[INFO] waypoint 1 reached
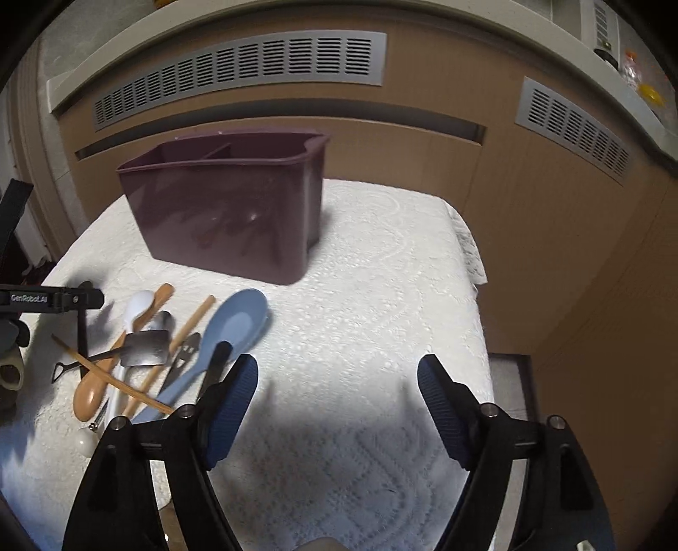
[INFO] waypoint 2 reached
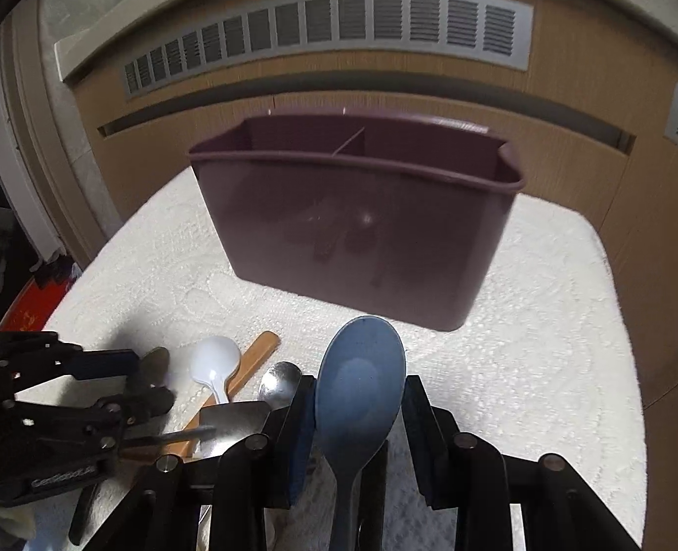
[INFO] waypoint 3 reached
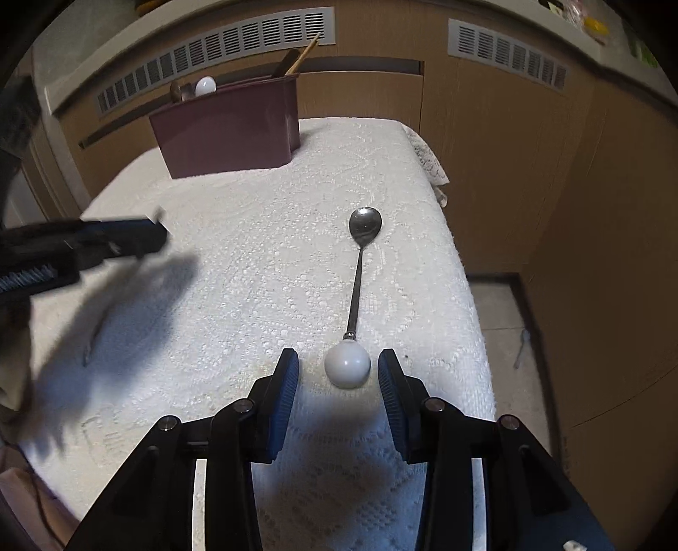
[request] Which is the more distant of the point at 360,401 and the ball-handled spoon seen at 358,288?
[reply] ball-handled spoon seen at 358,288
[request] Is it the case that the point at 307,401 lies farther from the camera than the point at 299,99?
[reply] Nope
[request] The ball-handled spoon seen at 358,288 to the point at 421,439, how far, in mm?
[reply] 102
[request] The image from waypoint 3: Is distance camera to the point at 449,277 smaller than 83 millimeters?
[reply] Nope
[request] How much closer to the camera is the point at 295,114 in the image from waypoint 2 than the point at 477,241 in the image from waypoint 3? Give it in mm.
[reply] 421
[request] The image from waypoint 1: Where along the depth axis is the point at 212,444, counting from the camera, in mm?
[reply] 63
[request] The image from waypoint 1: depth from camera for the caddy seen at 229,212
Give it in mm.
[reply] 151
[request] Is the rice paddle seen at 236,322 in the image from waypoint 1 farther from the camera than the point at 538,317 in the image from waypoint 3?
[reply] Nope
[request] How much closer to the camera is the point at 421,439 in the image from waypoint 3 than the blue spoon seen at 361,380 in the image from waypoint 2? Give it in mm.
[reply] 48
